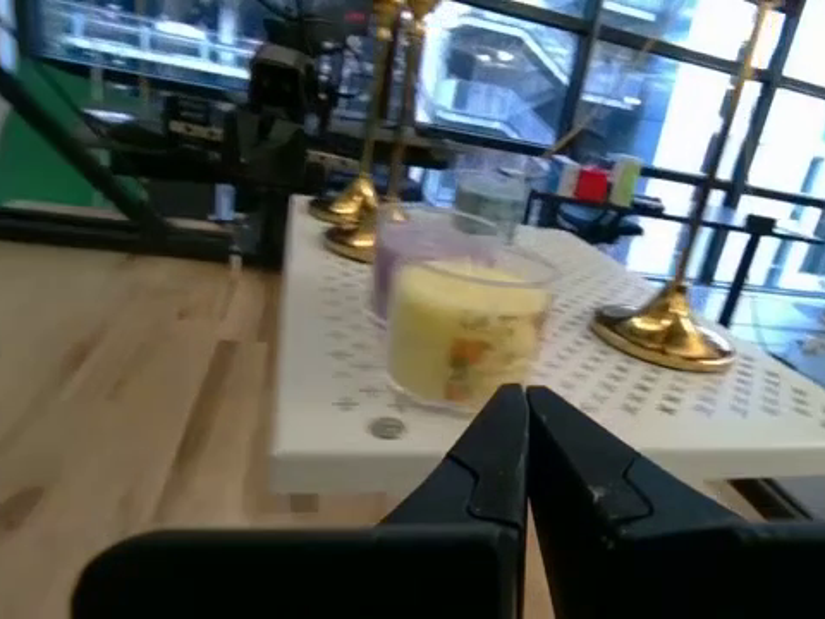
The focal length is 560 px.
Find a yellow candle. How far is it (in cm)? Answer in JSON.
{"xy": [466, 310], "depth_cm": 15.7}
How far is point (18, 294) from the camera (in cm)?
51.2
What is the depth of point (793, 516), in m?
0.401
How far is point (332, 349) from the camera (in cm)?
19.2
